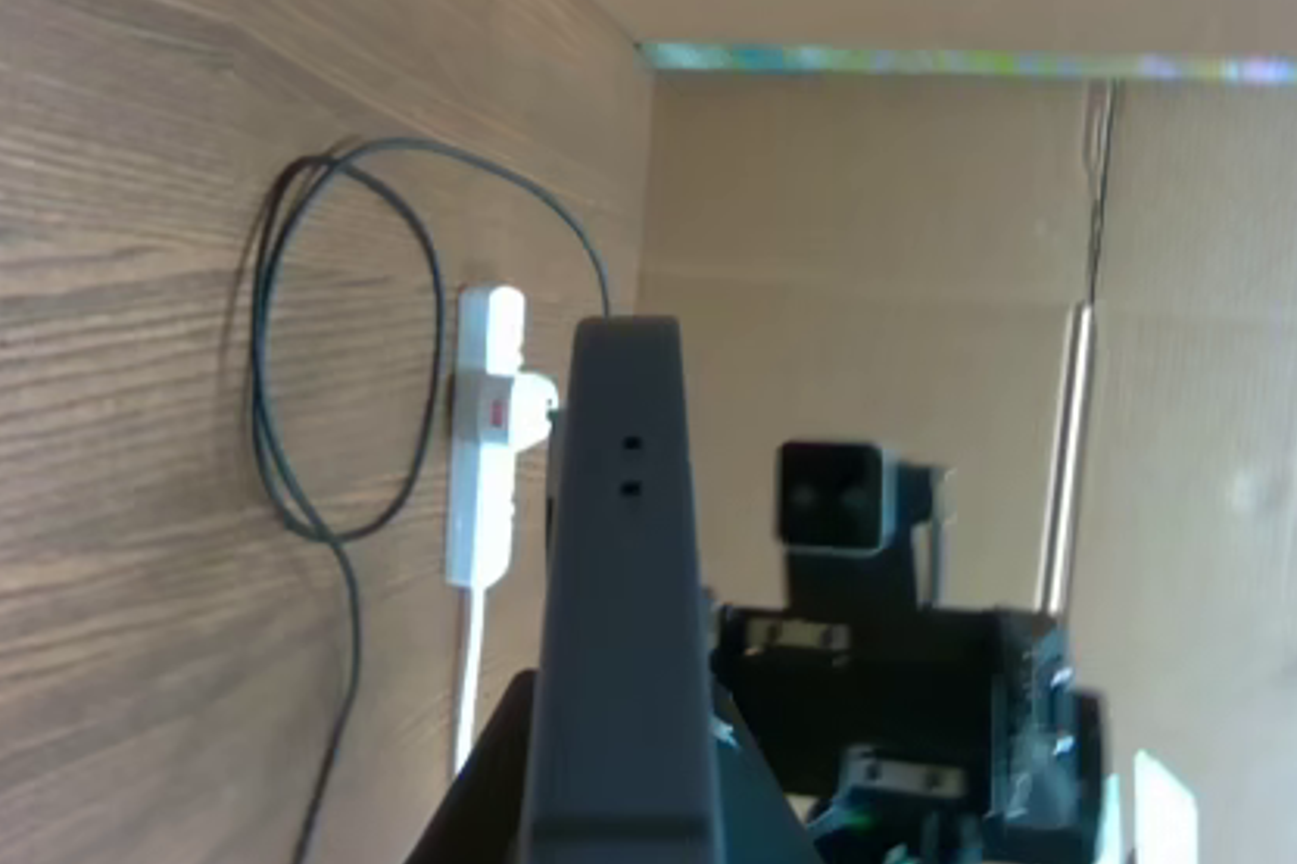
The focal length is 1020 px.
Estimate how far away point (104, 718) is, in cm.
40.9
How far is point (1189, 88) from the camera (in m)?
0.91
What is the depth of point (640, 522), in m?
0.09
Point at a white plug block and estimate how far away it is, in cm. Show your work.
Pixel: (503, 397)
Edge pixels: (497, 579), (510, 287)
Apparent size = √((510 − 497)² + (579 − 287)²) = 292 px
Actual size ≈ 20.8 cm
Distance = focal length × actual size / apparent size = 1020 × 20.8 / 292 = 72.7 cm
